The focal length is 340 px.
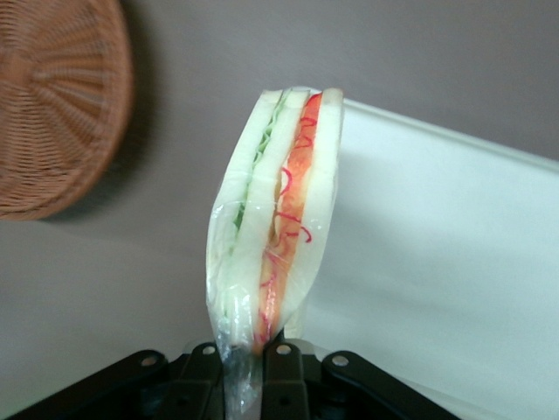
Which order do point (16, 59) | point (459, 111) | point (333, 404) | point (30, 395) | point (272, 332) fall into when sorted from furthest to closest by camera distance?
1. point (30, 395)
2. point (16, 59)
3. point (459, 111)
4. point (272, 332)
5. point (333, 404)

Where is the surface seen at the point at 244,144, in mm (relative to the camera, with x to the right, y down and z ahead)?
(-18, -34, 163)

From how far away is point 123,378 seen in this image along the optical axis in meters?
0.101

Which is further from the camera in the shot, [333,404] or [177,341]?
[177,341]

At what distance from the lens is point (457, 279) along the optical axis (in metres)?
0.321

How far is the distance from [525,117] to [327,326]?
0.264 meters

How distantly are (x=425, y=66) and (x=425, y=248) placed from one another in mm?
164

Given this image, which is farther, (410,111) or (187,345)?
(187,345)

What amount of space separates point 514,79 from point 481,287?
18.6cm

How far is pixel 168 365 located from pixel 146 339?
327mm

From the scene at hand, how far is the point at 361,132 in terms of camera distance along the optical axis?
0.312 metres

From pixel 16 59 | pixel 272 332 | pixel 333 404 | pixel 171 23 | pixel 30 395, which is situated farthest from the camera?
pixel 30 395

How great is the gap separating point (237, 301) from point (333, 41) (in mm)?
265

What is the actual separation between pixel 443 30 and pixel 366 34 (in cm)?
6.4

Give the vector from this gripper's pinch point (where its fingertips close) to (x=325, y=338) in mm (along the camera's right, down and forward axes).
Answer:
(58, 78, 193)

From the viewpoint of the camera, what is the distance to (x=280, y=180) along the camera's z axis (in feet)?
0.483

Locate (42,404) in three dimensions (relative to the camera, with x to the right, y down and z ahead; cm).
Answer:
(-6.4, 5.0, 9.0)

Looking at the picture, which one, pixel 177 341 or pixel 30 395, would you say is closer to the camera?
pixel 177 341

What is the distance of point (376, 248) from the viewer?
32.9 cm

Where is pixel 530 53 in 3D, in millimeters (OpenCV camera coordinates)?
(205, -132, 278)

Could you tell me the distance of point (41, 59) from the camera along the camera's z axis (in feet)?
1.108

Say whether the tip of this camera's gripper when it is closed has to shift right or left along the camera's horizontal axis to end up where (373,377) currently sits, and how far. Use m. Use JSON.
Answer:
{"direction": "right", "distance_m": 0.039}

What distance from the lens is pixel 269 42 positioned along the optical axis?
31.2 centimetres

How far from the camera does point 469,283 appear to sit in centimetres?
32.0

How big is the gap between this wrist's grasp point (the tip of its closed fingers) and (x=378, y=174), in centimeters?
20.4

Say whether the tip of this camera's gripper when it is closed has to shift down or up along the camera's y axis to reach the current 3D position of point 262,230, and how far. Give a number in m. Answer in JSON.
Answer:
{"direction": "up", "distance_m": 0.046}

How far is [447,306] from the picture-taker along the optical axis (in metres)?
0.328
